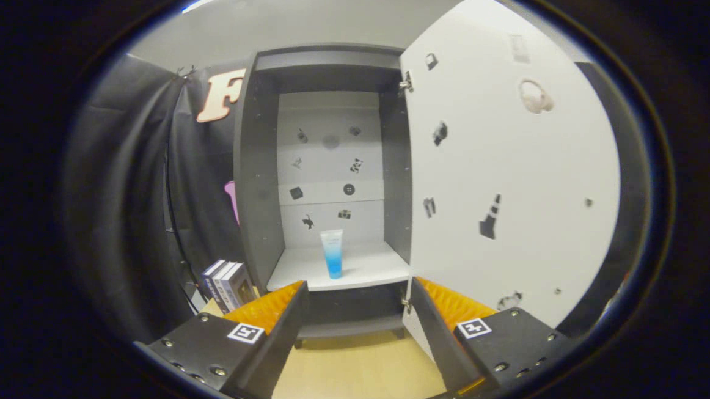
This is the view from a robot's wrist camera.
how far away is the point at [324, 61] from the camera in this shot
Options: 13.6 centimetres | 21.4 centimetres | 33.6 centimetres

33.6 centimetres

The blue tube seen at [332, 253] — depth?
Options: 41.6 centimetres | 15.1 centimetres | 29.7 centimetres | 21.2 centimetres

41.6 centimetres

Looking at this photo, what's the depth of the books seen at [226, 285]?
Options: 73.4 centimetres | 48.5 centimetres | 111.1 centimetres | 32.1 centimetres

48.5 centimetres

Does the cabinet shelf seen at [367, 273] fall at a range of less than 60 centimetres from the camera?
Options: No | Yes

Yes

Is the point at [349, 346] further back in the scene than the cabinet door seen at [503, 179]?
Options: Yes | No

Yes

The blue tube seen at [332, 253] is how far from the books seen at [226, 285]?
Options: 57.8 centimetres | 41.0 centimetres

41.0 centimetres

